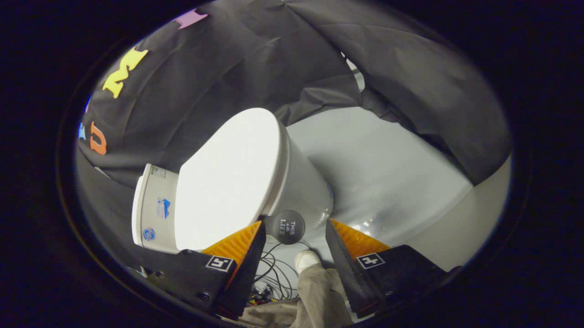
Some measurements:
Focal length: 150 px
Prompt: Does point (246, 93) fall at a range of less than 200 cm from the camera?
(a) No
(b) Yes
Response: (b) Yes

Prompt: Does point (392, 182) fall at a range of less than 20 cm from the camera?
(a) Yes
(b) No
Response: (b) No

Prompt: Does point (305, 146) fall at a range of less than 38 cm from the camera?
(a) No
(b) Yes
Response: (a) No

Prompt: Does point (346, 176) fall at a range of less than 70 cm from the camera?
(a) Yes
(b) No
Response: (a) Yes

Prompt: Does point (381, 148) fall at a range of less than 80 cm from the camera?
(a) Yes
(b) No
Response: (a) Yes

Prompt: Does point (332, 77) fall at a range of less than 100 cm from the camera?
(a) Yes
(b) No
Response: (a) Yes

